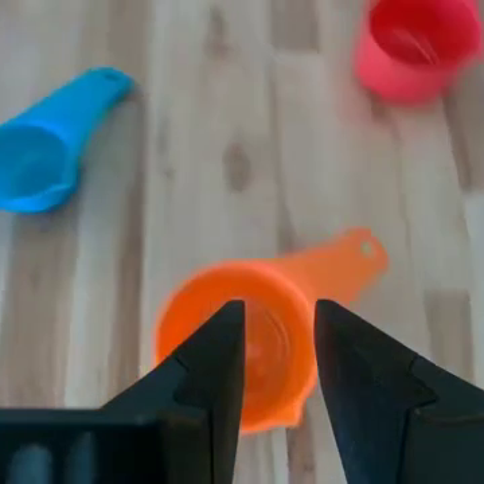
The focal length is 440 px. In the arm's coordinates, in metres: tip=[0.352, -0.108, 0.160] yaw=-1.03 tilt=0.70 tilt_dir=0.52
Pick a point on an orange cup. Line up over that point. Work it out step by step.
Orange cup: at (272, 347)
Spot straight below the gripper: (260, 364)
Error right in the image ≈ 0.007 m
Error up in the image ≈ 0.009 m
Image right, in the arm's axes = (cos(yaw), sin(yaw)) = (cos(-1.03), sin(-1.03)) = (0.515, -0.857)
Image up, in the arm's axes = (-sin(yaw), cos(yaw)) = (0.857, 0.515)
Move = error right × image right + error up × image up = 0.007 × (0.515, -0.857) + 0.009 × (0.857, 0.515) = (0.011, -0.001) m
Target = tip + move = (0.352, -0.108) + (0.011, -0.001) = (0.363, -0.109) m
Distance to move = √(0.011² + (-0.001)²) = 0.011 m
Already lined up (within 0.02 m)? 0.011 < 0.02, so yes
